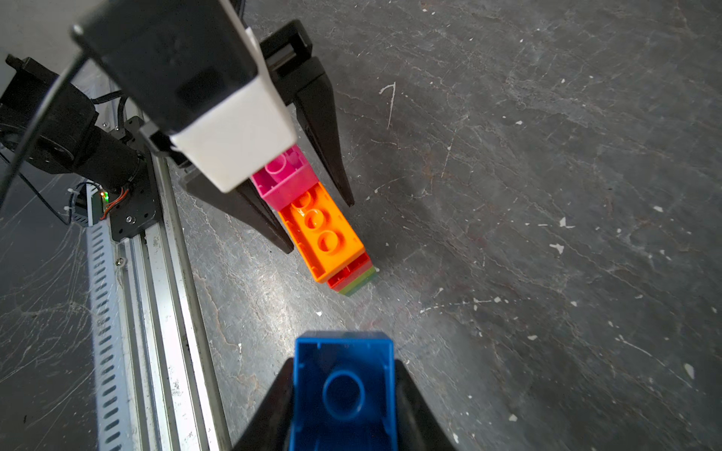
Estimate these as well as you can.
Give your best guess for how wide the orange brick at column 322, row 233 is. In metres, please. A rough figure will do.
0.03m.
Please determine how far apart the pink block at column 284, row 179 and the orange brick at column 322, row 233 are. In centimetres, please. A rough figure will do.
4cm.
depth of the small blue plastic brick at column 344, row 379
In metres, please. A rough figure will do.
0.08m.
